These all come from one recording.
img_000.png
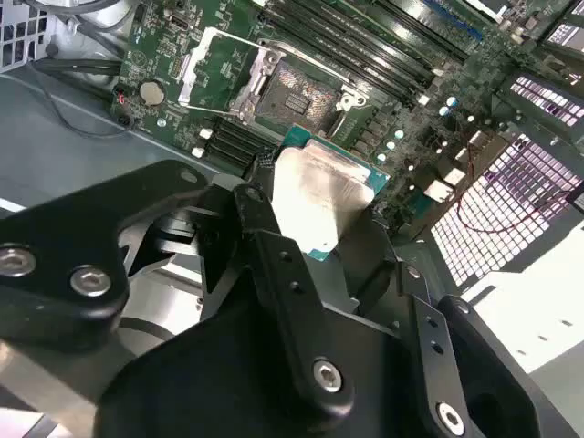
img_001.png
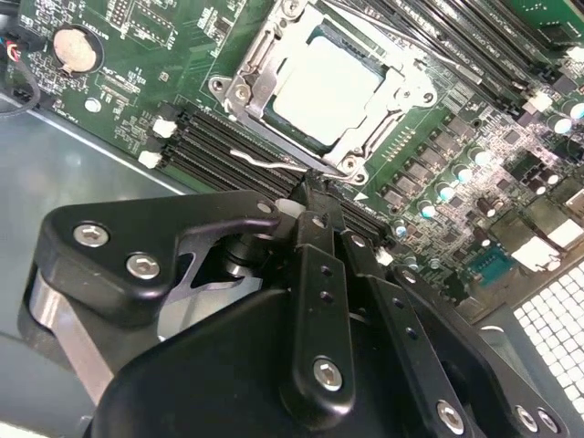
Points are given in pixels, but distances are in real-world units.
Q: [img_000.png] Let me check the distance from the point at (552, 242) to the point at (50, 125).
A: 365 mm
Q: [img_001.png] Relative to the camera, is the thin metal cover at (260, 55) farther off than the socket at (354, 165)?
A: no
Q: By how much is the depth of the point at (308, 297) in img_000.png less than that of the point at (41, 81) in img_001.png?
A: 111 mm
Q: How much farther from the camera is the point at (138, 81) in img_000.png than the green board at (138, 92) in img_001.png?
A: 116 mm
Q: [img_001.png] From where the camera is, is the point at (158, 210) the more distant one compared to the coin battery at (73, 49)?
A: no
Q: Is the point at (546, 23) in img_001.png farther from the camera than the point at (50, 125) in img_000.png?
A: no
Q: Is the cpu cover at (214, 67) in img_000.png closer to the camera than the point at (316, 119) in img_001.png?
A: no
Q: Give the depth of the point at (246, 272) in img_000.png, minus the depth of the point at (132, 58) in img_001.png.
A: -91 mm
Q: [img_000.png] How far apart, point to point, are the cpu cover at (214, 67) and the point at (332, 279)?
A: 204 mm
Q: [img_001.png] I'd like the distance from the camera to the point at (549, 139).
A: 197 mm
